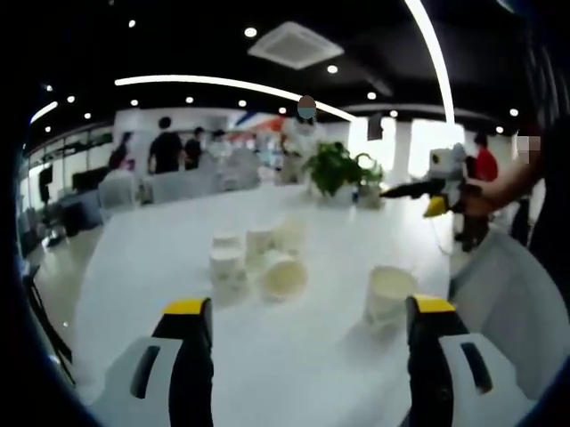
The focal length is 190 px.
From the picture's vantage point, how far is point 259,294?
1.018 feet

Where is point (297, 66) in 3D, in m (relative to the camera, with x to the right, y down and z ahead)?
(-0.104, -2.355, 2.235)

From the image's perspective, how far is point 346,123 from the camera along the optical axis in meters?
5.412

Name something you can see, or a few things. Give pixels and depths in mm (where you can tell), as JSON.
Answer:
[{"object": "potted plant", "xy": [334, 167], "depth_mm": 844}, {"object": "white table", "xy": [178, 267], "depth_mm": 352}, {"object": "lone cup", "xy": [389, 294]}]

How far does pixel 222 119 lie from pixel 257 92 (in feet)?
4.343

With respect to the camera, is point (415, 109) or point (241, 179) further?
point (415, 109)

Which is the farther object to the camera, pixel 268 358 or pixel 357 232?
pixel 357 232

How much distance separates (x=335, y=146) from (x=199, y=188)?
85.9 cm

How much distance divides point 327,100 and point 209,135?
11.107 ft

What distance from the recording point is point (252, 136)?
5098 millimetres

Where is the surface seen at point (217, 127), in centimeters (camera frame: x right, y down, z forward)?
(-235.4, -248.9, 438.4)

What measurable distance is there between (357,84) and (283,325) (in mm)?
4637

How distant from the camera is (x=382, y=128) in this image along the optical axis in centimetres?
197.3

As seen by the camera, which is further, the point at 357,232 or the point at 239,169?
the point at 239,169

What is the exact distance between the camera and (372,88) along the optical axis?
3.409 m

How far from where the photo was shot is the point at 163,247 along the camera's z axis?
424 mm

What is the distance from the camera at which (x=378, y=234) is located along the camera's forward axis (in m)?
0.608

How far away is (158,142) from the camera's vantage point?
1747 mm
